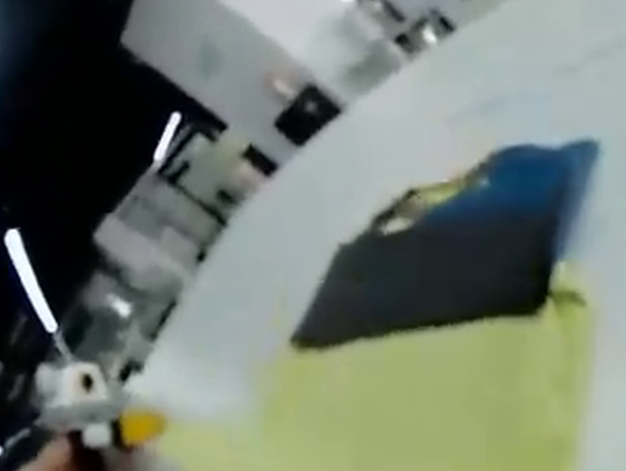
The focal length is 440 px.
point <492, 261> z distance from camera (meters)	0.29
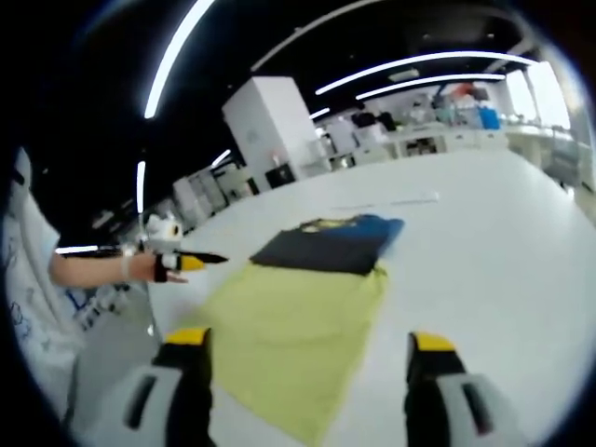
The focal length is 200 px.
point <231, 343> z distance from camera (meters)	0.26
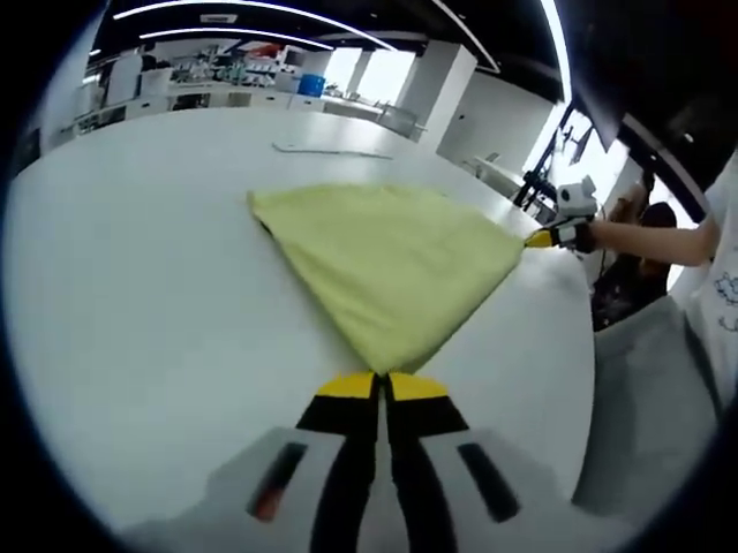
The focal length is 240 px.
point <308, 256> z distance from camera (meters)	0.18
